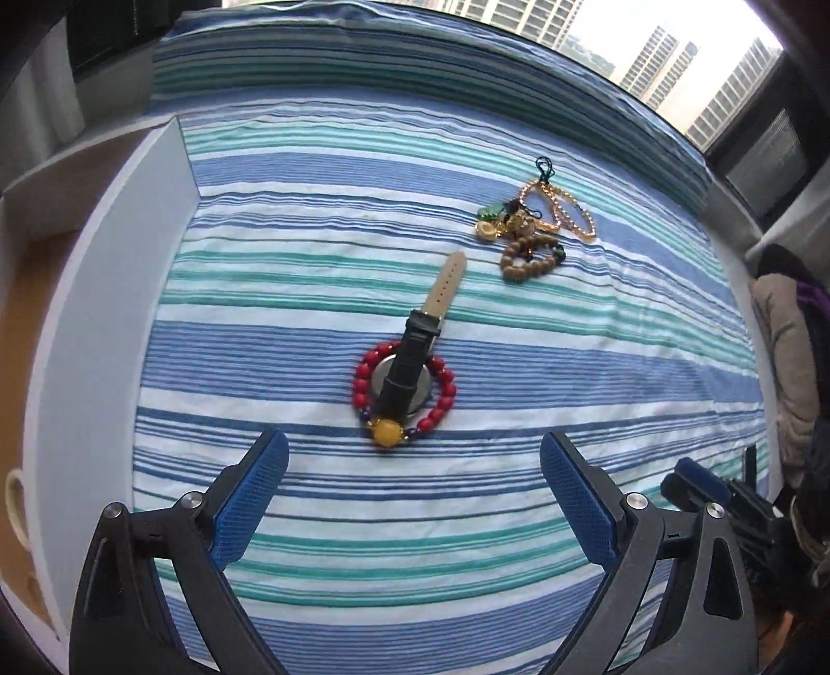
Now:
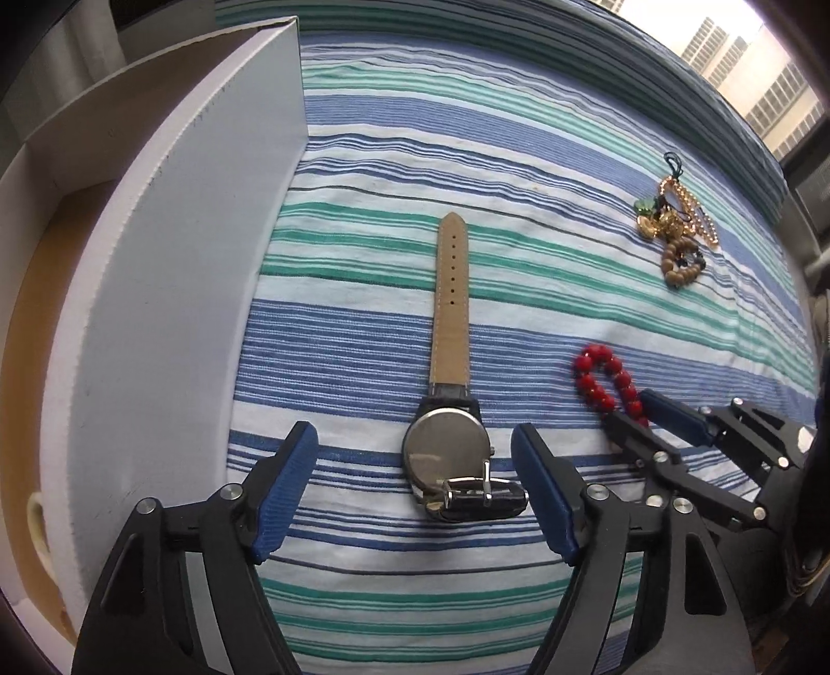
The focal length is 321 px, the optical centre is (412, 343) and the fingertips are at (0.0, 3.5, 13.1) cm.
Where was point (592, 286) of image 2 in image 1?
[406, 290]
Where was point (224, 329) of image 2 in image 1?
[134, 340]
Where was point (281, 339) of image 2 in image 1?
[170, 346]
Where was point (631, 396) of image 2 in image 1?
[446, 380]
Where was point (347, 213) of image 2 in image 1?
[215, 257]
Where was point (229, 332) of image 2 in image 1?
[137, 342]
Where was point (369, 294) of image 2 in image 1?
[225, 312]
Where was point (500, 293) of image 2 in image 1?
[316, 304]
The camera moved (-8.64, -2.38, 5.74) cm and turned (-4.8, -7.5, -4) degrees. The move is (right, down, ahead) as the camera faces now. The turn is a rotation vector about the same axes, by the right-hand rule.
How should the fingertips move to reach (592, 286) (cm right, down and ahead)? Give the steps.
Same point in image 1: (406, 290)
Lens distortion: too large to triangulate
Depth by eye ≈ 18.2 cm
Right of the camera ≈ 11.7 cm
Down from the camera ≈ -3.7 cm
From the fingertips = (right, down, depth) - fingertips = (11.7, -3.7, 18.2) - (0.0, 3.5, 13.1) = (11.7, -7.2, 5.1) cm
Between the fingers? no
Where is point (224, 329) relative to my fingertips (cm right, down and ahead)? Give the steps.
Same point in image 1: (134, 340)
Lens distortion: too large to triangulate
Depth by eye ≈ 12.5 cm
Right of the camera ≈ -8.3 cm
Down from the camera ≈ -0.6 cm
From the fingertips = (right, down, depth) - fingertips = (-8.3, -0.6, 12.5) - (0.0, 3.5, 13.1) = (-8.3, -4.1, -0.6) cm
Between the fingers? no
